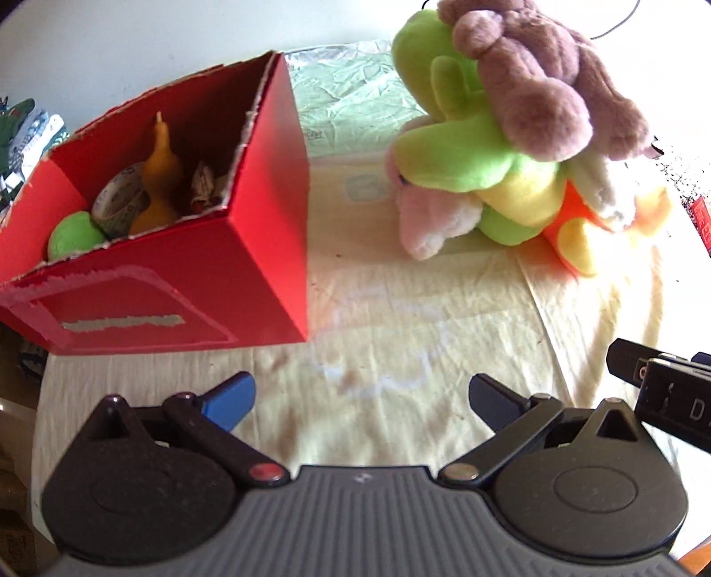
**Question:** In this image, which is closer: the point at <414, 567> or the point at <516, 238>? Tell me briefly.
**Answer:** Looks like the point at <414, 567>.

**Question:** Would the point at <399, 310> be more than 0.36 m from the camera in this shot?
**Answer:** No

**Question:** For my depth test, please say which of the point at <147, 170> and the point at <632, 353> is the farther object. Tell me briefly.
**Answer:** Farther: the point at <147, 170>

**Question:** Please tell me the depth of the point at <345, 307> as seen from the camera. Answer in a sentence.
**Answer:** Its depth is about 0.237 m.

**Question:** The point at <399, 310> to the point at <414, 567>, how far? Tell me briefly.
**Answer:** About 0.199 m, straight-line.

